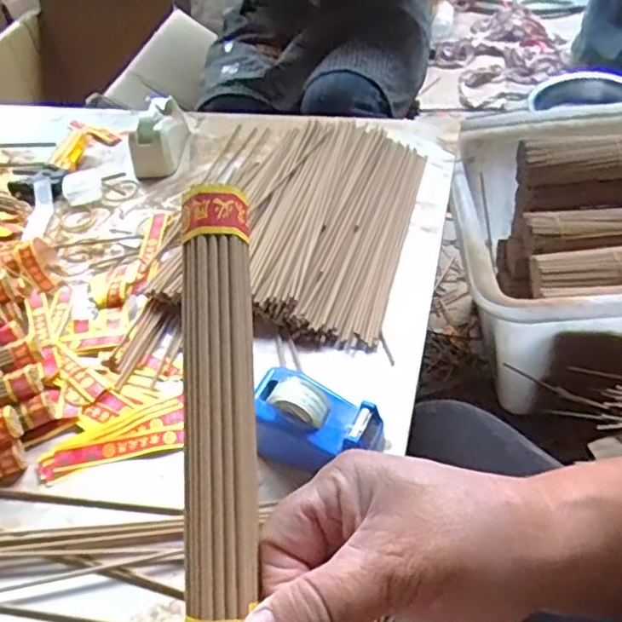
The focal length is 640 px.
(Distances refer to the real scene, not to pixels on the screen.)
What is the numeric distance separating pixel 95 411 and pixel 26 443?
5.9 cm

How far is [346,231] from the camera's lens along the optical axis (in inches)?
25.78

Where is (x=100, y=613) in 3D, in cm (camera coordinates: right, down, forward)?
(-14.0, 20.1, 42.5)

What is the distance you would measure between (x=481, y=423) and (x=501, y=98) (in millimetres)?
1300

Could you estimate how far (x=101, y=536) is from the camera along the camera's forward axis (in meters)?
0.46

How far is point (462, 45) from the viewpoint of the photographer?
72.33 inches

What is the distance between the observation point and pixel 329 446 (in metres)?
0.46

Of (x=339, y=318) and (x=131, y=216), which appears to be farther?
(x=131, y=216)

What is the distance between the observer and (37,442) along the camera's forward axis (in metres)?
0.53

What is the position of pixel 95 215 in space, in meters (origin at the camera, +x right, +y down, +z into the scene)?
(-0.255, -0.113, 0.759)

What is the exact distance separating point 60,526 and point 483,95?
1.50m

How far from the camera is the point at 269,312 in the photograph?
1.935 ft

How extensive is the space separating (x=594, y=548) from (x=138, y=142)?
70.2 centimetres

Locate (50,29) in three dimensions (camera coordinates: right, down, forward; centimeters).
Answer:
(-56.8, -61.5, 139.6)

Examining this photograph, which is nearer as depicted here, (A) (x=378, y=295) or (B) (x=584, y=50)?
(A) (x=378, y=295)

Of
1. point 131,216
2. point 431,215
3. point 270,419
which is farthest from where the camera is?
point 131,216

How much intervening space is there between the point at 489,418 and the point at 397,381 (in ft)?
0.30

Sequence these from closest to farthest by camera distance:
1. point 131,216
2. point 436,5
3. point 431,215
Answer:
point 431,215
point 131,216
point 436,5

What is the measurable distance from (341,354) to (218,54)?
701mm

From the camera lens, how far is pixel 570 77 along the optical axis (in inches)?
59.37

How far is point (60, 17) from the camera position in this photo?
1372 millimetres

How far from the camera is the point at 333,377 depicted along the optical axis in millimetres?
560

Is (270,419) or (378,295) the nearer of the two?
(270,419)
